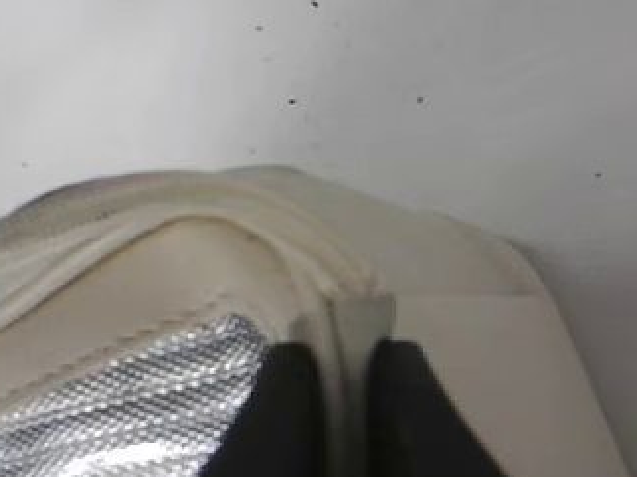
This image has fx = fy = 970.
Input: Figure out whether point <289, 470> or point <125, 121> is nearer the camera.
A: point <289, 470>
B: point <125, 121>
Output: A
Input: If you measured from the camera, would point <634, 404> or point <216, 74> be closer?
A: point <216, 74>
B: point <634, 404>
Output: B
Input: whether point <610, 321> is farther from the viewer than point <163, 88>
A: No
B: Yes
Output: A
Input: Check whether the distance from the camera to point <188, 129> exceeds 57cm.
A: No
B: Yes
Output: A
